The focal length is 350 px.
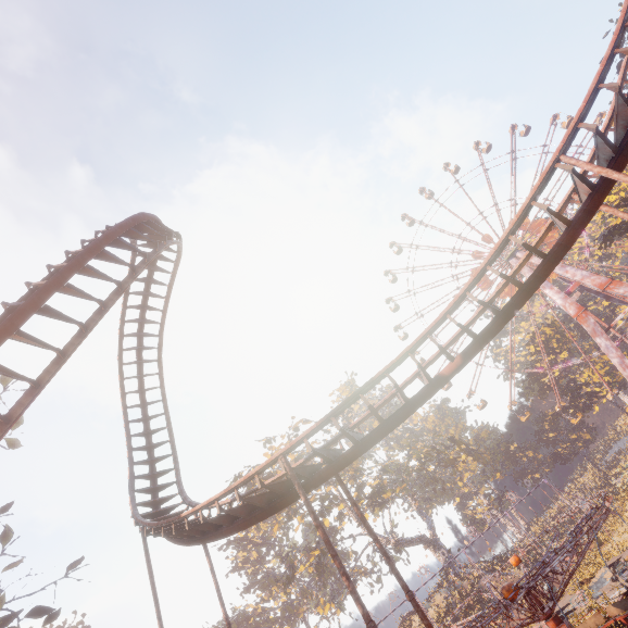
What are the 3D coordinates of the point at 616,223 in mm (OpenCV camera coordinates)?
(28831, -8695, 32731)

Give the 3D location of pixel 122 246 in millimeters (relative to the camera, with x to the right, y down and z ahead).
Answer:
(-6625, -2373, 11992)

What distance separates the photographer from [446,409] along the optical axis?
74.7 meters

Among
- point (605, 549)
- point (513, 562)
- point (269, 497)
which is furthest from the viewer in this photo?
point (605, 549)

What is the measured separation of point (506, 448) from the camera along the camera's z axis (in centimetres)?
7636

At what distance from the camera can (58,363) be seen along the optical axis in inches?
357

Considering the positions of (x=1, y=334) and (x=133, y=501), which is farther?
(x=133, y=501)

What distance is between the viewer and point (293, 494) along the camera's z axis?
10218 millimetres

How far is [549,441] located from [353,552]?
3843 centimetres

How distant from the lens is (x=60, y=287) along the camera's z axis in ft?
31.8

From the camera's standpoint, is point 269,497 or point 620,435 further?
point 620,435

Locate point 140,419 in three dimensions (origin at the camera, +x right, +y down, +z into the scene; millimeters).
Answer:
(-9903, 6022, 20137)

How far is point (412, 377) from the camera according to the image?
36.5 ft

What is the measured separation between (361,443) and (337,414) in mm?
1183

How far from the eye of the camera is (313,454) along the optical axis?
11.5 metres

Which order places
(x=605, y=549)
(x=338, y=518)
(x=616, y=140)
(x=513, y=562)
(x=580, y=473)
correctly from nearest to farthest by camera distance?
1. (x=616, y=140)
2. (x=513, y=562)
3. (x=605, y=549)
4. (x=338, y=518)
5. (x=580, y=473)

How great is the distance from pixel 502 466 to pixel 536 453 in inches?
428

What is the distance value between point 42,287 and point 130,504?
442 inches

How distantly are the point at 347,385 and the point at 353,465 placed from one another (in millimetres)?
22055

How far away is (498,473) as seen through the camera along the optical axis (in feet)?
254

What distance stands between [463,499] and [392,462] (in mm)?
33449

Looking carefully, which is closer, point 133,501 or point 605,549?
point 133,501

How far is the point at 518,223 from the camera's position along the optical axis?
27.1 feet
